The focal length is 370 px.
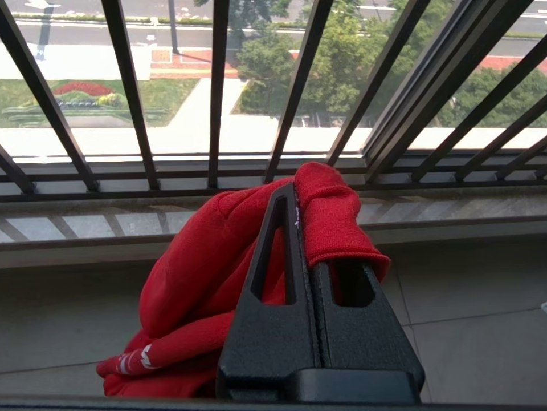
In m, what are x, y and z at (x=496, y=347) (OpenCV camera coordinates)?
(0.718, 0.457, 1.185)

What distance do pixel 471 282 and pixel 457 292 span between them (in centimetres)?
7.0

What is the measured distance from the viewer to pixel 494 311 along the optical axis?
4.071 ft

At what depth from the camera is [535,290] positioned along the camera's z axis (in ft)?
4.265

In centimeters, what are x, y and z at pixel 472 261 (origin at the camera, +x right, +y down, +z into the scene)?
(70.1, 19.6, 130.4)

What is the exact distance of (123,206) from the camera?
91.8 cm

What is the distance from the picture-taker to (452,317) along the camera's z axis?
1.207m

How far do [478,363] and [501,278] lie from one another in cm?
32.2

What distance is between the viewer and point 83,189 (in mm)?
868

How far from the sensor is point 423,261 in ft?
4.157

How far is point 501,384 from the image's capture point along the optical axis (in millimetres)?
1134

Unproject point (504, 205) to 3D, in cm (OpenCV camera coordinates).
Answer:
(69.2, -0.1, 110.7)

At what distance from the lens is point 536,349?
120.2cm

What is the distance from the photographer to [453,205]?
3.534ft
